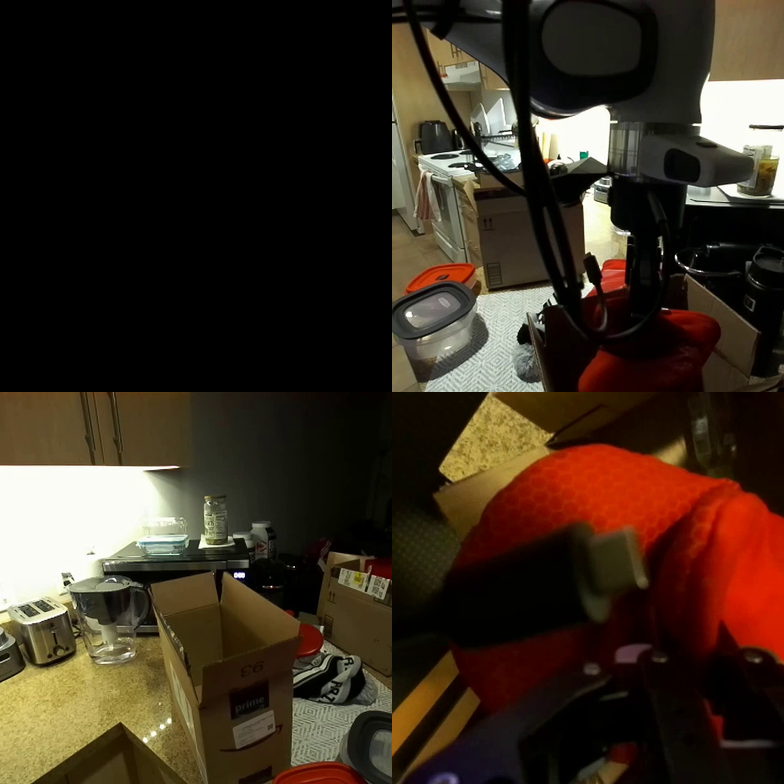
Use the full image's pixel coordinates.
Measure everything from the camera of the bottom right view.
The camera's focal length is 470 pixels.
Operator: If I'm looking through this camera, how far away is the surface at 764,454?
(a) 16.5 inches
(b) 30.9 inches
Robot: (a) 16.5 inches
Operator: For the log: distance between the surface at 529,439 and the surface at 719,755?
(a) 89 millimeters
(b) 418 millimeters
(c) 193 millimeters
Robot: (b) 418 millimeters
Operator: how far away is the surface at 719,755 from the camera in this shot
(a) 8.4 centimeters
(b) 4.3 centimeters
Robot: (a) 8.4 centimeters
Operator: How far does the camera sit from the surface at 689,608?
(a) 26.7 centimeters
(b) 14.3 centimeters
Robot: (b) 14.3 centimeters
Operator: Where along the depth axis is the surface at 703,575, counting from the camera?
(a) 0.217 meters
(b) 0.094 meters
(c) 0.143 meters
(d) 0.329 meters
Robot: (c) 0.143 meters
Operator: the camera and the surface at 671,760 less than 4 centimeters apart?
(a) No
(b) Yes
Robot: (a) No
